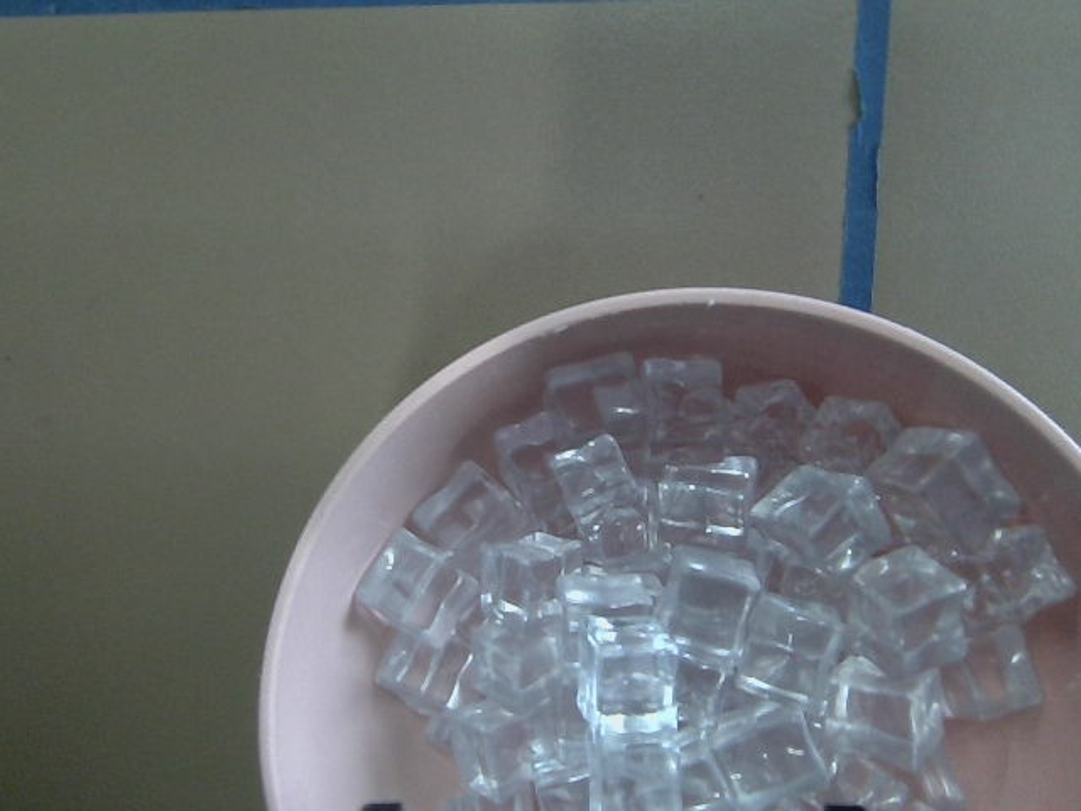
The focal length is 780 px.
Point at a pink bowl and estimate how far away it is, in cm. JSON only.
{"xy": [343, 747], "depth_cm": 20.7}
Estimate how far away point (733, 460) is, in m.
0.212
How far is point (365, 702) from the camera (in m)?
0.218
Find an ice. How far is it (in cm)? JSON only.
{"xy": [906, 600], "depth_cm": 19.0}
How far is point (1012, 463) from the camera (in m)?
0.172
